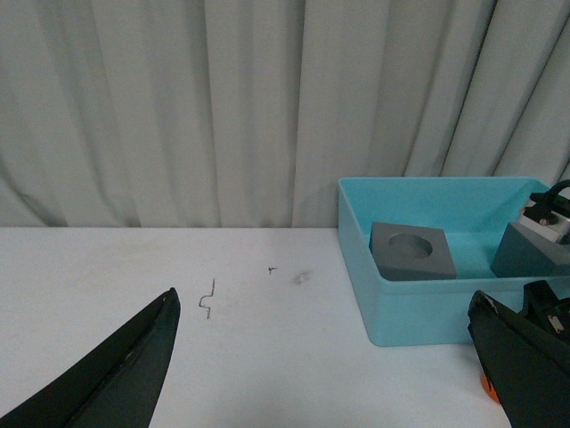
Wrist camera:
The lateral shift required before the jaws line up with the box at (x=419, y=316) is 0.13 m right.
Along the gripper's pointing direction, the box at (x=419, y=316) lies ahead of the fingertips by 0.19 m.
Relative to where the jaws point in the wrist view, the box at (x=419, y=316) is 0.20 m down.
